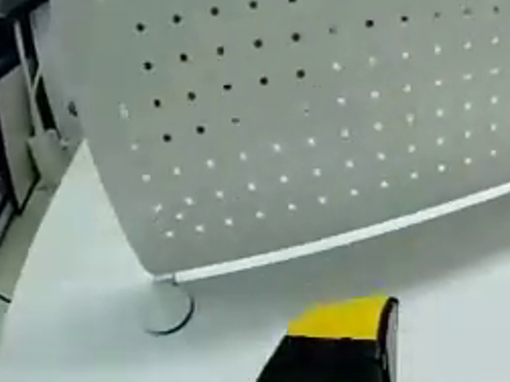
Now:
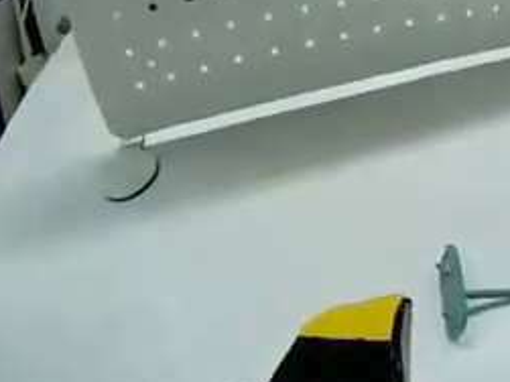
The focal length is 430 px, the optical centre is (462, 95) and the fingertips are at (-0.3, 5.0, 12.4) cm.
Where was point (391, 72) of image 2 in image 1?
[402, 215]
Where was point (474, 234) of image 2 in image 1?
[476, 375]
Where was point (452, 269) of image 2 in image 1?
out of view
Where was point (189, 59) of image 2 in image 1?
[215, 215]
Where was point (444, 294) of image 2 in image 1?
out of view
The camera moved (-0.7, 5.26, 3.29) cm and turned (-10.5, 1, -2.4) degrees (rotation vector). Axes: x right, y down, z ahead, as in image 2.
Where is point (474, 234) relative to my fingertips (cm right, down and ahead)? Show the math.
Same point in image 1: (476, 375)
Lens distortion: too large to triangulate
Estimated depth ≈ 21.6 cm
Right of the camera ≈ 0.6 cm
Down from the camera ≈ 7.3 cm
Offset = (right, down, depth) - fingertips = (0.6, 7.3, 21.6) - (-0.3, 5.0, 12.4) = (0.9, 2.3, 9.2) cm
If I closed now, would that point be between the fingertips? no
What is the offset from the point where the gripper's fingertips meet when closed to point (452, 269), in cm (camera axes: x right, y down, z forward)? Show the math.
Same point in image 1: out of view, so can't triangulate
Estimated depth ≈ 17.6 cm
Right of the camera ≈ -0.4 cm
Down from the camera ≈ 7.6 cm
Offset = (right, down, depth) - fingertips = (-0.4, 7.6, 17.6) - (-0.3, 5.0, 12.4) = (-0.1, 2.6, 5.2) cm
If I closed now, would that point be between the fingertips? no
